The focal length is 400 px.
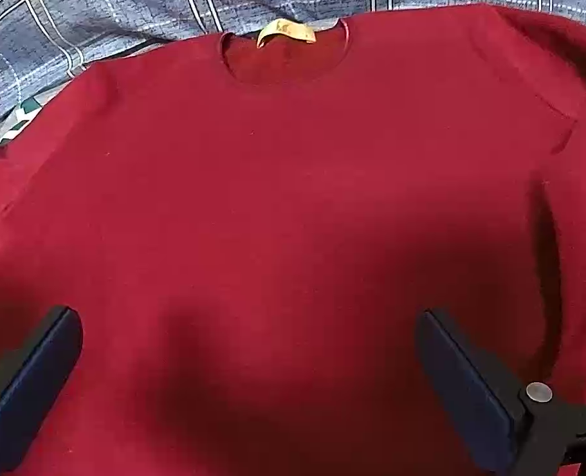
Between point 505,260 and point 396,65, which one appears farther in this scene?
point 396,65

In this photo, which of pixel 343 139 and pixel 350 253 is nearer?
pixel 350 253

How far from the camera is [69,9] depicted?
0.851 feet

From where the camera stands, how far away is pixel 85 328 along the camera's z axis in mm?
159

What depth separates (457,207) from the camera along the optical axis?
0.157m

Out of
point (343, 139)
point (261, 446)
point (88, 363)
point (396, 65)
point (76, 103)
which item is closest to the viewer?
point (261, 446)

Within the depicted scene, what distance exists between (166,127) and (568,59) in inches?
10.28

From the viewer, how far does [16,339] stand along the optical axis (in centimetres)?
16.0

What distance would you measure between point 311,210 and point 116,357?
0.344 ft

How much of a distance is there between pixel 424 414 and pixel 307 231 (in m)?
0.088

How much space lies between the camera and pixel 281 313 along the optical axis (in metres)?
0.150

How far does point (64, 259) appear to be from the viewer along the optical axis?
0.179 metres

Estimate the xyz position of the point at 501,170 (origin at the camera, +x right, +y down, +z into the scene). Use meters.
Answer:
(0.095, -0.027, 0.160)

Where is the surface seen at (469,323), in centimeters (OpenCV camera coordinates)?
(6.5, 3.3, 13.4)

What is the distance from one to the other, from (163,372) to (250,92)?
171mm

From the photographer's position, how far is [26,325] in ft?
0.535

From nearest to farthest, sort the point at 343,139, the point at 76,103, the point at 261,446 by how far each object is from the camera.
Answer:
the point at 261,446
the point at 343,139
the point at 76,103

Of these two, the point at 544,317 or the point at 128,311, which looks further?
the point at 128,311

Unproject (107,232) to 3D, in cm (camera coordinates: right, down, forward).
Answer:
(-9.3, -0.1, 18.4)

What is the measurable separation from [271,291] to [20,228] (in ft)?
0.506

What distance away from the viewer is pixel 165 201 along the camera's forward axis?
7.47 inches

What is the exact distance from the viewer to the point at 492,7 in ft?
0.753

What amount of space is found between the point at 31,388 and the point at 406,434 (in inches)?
4.46
